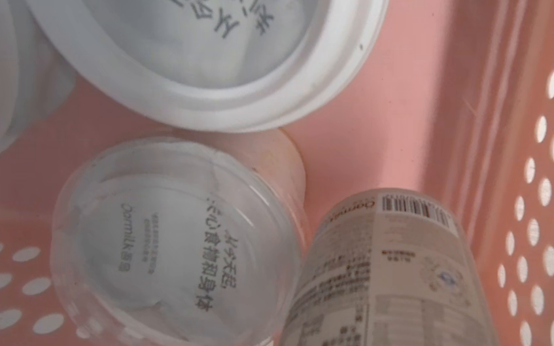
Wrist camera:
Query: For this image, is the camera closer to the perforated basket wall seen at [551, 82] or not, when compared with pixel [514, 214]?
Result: yes
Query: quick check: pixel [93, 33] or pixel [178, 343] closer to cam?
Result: pixel [93, 33]
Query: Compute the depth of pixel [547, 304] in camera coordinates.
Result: 125 mm
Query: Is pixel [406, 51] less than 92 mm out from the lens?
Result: no
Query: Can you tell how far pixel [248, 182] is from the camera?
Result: 127 mm
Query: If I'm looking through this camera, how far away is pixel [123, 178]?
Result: 132 mm
